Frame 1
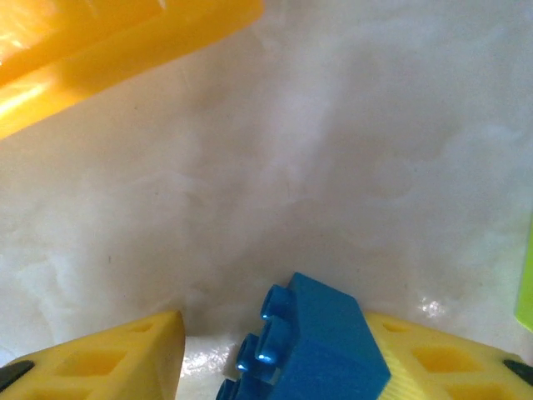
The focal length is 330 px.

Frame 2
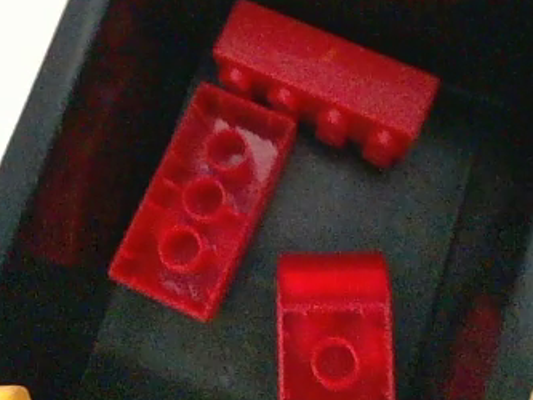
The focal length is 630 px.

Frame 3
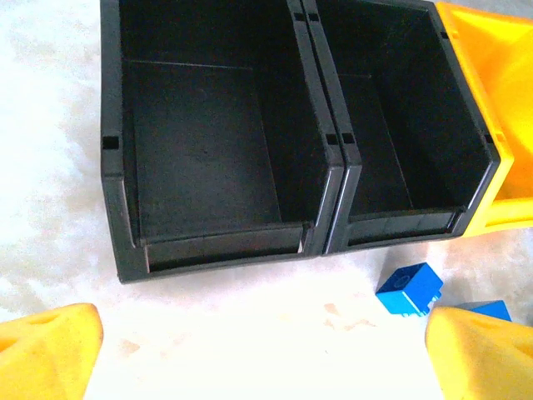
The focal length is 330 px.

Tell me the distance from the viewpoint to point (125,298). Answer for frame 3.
19.6 cm
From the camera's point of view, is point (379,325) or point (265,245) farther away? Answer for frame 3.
Point (379,325)
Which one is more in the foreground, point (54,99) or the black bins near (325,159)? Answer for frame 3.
The black bins near (325,159)
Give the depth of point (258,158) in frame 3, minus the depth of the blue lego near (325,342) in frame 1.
19.0 cm
